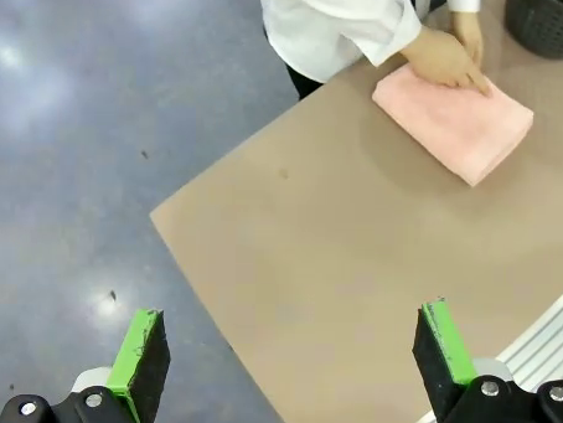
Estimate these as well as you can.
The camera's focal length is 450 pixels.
How far is pixel (81, 216) located from the towel near (453, 114)? Report lengths in inches. A rough figure will do. Just the number.
65

Measure pixel (47, 249) to pixel (533, 148), straight line. Report lengths in inches. A rough figure will do. Just the number.
76

So how far away from us is pixel (81, 216) in this picture? Report lengths in inches. A rough figure will do. Just the number.
74

How far from the camera would you say pixel (47, 249) is? Report lengths in inches. A rough figure will do. Just the number.
73

Find the distance between the towel near (453, 114) and the camera. Report lengths in inches. A rough figure will do. Just the number.
29

Find the distance between pixel (533, 148) and the camera. Report lengths in inches. A rough figure will do. Just the number.
30

What is the distance between pixel (314, 284) and pixel (351, 380), measured point to point? Report lengths in inches. A rough figure will do. Just the number.
7

